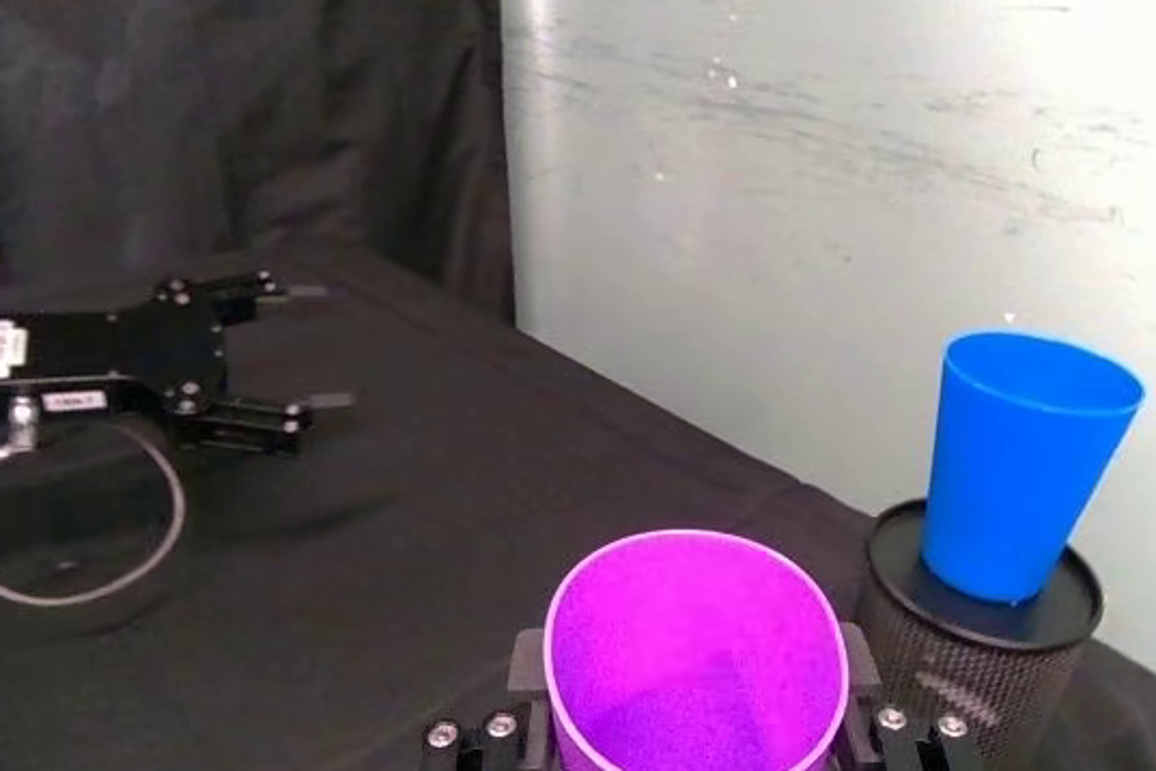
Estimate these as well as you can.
[request] What is the real-world size of the blue cup at its longest? A rough figure will do. Don't use digits.
[reply] ninety-five millimetres
[request] depth from camera for the blue cup
A rough figure will do. Don't use digits.
[reply] two hundred fifty-seven millimetres
